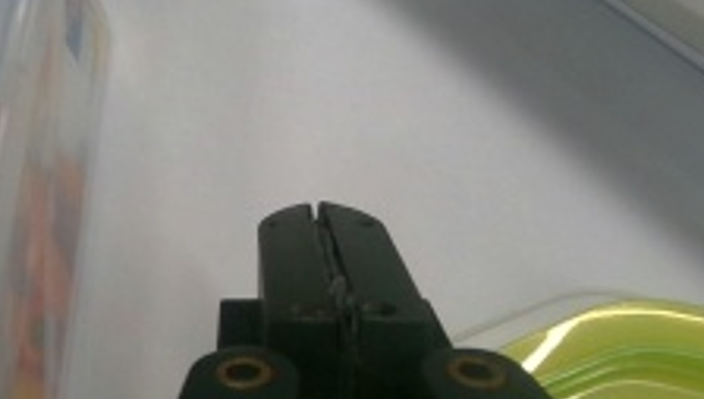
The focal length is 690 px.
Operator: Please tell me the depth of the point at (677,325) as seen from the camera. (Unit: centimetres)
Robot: About 13.9 cm
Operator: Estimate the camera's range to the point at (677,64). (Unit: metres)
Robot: About 0.191 m
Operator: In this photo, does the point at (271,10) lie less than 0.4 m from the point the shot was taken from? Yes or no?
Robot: Yes
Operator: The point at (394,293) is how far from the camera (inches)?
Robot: About 3.4 in
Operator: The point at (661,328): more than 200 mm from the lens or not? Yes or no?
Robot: No
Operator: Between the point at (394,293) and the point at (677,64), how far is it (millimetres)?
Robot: About 138 mm
